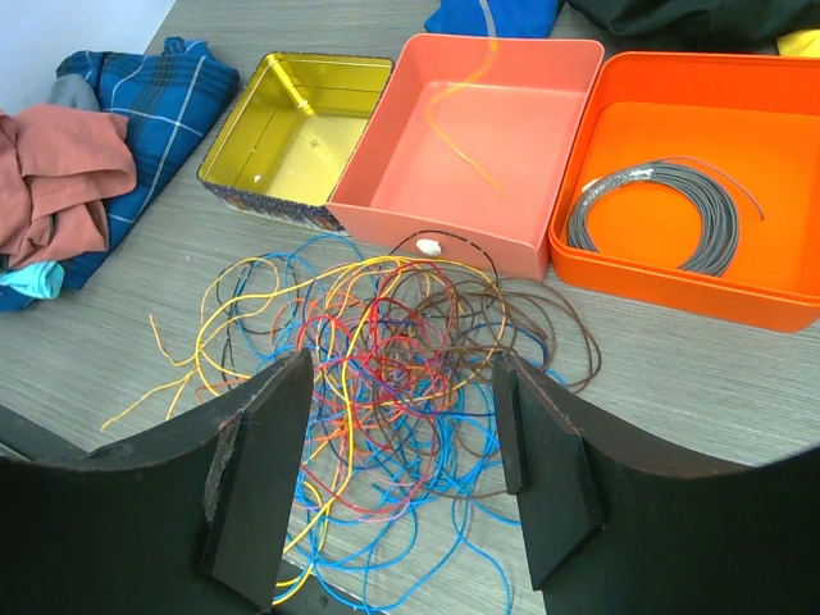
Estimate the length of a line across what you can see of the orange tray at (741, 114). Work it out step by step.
Actual span ~ 19.7 cm
Edges: (682, 310), (691, 55)
Apparent span = sqrt((691 - 682)**2 + (310 - 55)**2) = 255 px
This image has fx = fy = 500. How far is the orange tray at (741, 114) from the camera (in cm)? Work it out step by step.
Distance = focal length * actual span / apparent span = 500 * 19.7 / 255 = 38.6 cm
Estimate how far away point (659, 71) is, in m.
0.399
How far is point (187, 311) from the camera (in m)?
0.512
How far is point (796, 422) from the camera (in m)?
0.322
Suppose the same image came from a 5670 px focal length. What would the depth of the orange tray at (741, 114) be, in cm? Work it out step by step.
Distance = focal length * actual span / apparent span = 5670 * 19.7 / 255 = 438.0 cm
